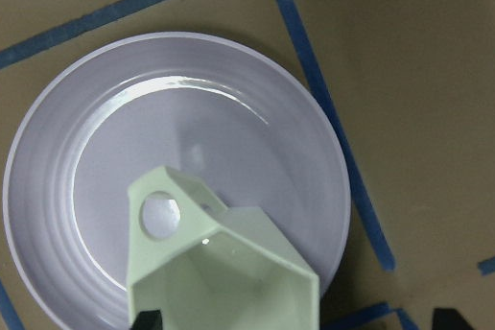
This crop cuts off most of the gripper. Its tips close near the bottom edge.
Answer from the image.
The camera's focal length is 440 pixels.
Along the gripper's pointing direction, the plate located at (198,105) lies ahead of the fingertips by 10.7 centimeters.
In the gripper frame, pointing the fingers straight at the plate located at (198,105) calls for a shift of 5.2 centimeters to the left and 7.5 centimeters up.
